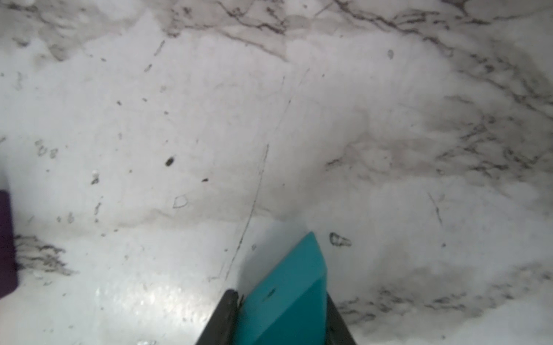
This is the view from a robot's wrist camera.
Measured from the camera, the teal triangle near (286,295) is 7.8 centimeters away.
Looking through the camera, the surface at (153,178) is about 9.8 centimeters away.
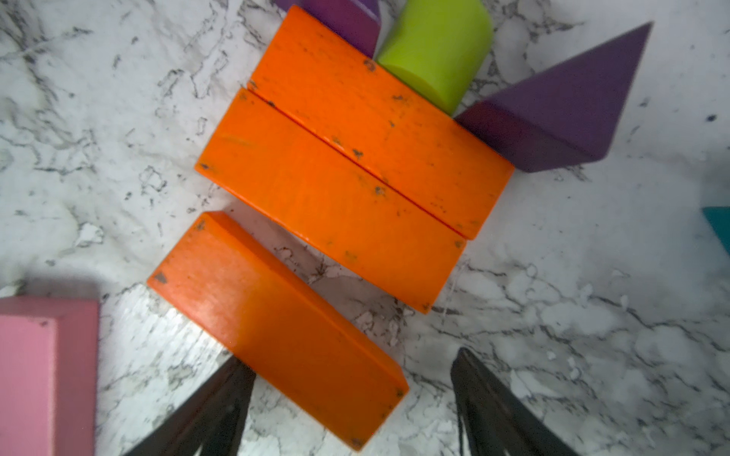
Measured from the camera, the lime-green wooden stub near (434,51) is 8.1 centimeters away.
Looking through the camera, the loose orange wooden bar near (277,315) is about 8.3 centimeters away.
